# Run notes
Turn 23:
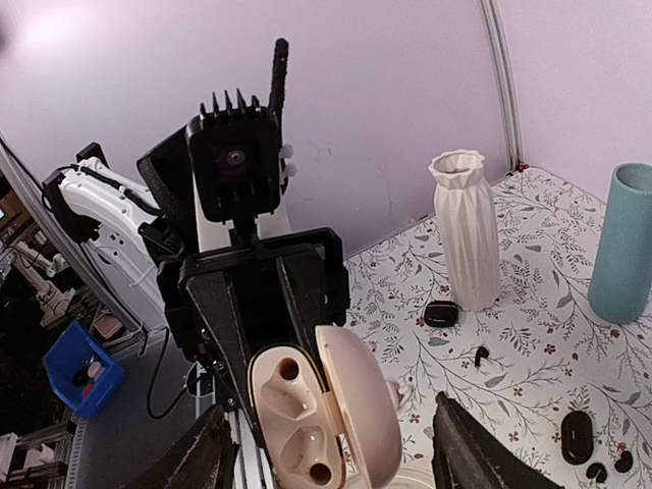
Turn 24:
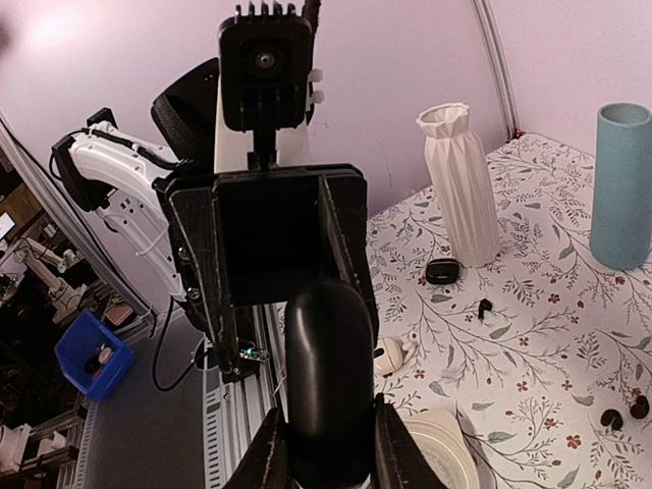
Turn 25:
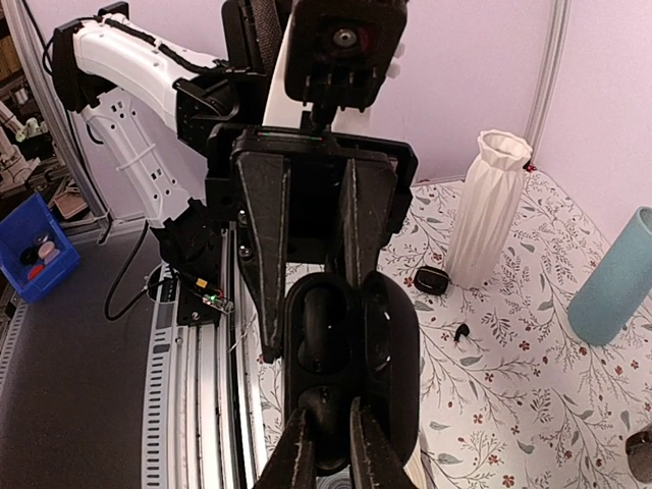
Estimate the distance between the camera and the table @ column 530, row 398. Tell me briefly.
That's 37.9 centimetres.
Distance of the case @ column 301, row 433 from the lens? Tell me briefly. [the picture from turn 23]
That's 9.4 centimetres.
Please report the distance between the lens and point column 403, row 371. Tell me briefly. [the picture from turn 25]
Around 8.8 centimetres.
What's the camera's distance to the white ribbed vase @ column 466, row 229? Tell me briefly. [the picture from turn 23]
That's 41.0 centimetres.
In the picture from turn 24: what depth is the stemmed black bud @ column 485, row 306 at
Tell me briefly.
Approximately 43.8 centimetres.
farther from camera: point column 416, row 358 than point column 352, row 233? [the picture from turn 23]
No
